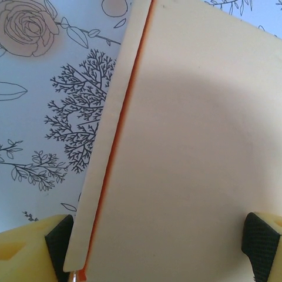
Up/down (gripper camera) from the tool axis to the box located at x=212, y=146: up
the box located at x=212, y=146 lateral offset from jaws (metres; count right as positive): +0.019
